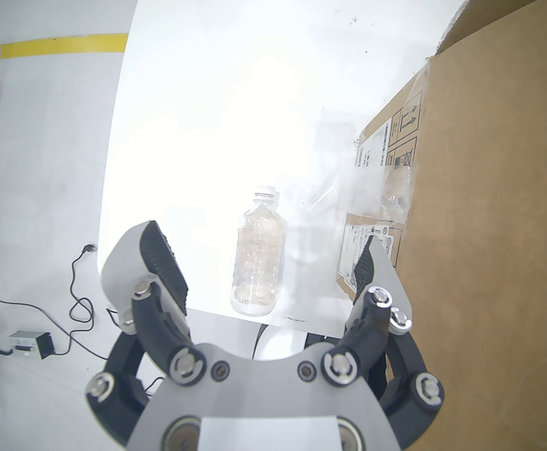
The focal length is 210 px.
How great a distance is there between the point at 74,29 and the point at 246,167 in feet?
4.86

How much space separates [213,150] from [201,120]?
5.2 centimetres

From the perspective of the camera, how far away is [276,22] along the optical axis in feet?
0.98

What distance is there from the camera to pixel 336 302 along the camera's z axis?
330 mm

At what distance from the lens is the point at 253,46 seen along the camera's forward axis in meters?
0.31

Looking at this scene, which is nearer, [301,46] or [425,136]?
[425,136]

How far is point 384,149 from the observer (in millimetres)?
219

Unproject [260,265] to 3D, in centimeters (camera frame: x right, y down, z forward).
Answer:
(-0.6, 4.5, 24.8)

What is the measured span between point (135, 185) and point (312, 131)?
0.30 m

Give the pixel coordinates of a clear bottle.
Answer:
[258,256]

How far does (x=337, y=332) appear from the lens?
334 mm

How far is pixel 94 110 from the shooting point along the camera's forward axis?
939 millimetres

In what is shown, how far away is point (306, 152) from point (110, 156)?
328mm

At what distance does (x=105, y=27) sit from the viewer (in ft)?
2.97

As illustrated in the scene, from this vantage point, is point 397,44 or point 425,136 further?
point 397,44

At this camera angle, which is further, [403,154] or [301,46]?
[301,46]

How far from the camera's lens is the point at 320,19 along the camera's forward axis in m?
0.29

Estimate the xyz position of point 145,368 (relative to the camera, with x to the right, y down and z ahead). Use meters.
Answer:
(-0.638, 0.748, 1.040)
